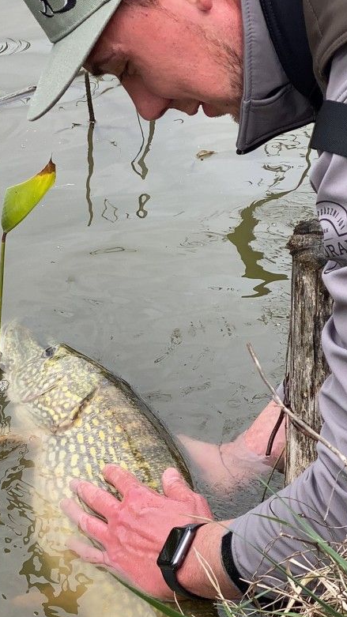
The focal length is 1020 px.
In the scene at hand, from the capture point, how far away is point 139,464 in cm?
350

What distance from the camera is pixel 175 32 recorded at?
279 cm

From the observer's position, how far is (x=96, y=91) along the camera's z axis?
6101mm

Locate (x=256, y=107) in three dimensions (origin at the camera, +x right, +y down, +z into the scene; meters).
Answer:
(0.23, -0.55, 2.82)

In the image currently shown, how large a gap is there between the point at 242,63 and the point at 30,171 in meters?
2.85

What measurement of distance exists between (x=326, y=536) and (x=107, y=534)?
99 centimetres

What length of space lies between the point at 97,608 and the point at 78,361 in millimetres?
1065

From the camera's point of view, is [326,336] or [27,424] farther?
[27,424]

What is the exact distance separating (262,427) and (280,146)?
7.90ft

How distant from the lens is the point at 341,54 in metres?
2.38

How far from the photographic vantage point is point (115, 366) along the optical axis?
4.37 m

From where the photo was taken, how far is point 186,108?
308 centimetres

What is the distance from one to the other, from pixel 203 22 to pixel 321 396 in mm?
1037

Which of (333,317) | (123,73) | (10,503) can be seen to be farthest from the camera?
(10,503)

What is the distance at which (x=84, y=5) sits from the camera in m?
2.82

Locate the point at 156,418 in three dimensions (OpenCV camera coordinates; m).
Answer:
(-0.07, 0.43, 4.02)

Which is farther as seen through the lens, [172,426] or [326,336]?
[172,426]

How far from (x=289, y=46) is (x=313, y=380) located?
3.04ft

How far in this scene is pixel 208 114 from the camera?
123 inches

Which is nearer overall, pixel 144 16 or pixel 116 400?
pixel 144 16

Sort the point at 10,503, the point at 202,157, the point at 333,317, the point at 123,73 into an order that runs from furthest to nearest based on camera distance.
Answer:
1. the point at 202,157
2. the point at 10,503
3. the point at 123,73
4. the point at 333,317

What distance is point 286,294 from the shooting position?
15.5 feet

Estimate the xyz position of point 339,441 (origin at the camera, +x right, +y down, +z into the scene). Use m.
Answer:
(0.39, 0.31, 2.38)
